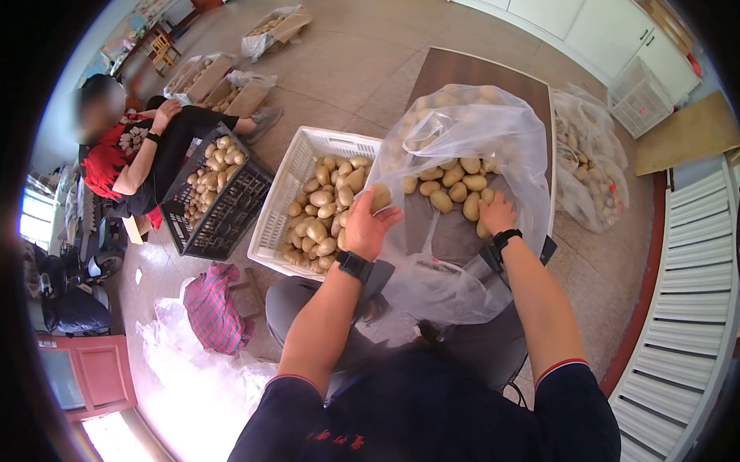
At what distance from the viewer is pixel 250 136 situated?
40.60 inches

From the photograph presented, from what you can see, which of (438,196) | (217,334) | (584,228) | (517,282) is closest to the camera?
(517,282)

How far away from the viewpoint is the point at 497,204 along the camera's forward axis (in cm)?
53.2

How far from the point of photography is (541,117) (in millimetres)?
654

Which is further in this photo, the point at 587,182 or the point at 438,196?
the point at 587,182

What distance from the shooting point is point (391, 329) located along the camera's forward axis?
85.1cm

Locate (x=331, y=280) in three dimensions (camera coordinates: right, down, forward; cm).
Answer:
(-6.6, 8.4, 40.1)

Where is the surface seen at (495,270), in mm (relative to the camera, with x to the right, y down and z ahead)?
(272, 86, 467)

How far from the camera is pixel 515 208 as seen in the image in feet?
1.83

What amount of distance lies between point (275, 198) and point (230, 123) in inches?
20.34

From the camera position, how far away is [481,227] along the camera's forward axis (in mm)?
556

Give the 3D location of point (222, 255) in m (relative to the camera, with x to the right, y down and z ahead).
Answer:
(-0.680, 0.102, 0.952)

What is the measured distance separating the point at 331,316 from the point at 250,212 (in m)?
0.79

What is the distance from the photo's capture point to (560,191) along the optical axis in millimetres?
772

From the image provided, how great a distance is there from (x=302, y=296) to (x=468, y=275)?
38.8cm

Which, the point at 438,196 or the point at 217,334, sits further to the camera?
the point at 217,334

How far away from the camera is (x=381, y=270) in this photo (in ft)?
1.34

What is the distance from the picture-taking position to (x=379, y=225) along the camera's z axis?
1.579ft

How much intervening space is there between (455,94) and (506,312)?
63.6 cm

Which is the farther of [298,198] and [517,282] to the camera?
[298,198]

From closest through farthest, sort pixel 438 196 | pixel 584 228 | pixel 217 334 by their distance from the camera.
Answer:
pixel 438 196
pixel 217 334
pixel 584 228

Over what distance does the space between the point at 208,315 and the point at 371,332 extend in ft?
2.11

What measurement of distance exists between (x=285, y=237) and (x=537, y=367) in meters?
0.85
